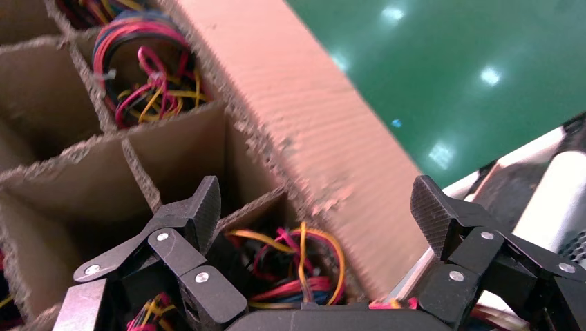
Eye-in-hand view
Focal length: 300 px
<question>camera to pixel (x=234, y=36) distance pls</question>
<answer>244 millimetres.</answer>
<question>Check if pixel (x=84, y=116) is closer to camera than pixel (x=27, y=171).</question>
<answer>No.</answer>
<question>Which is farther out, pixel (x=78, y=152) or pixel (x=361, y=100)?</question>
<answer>Pixel (x=361, y=100).</answer>
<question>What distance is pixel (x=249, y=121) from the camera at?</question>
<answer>207 millimetres.</answer>
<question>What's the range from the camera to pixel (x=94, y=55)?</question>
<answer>205 millimetres.</answer>
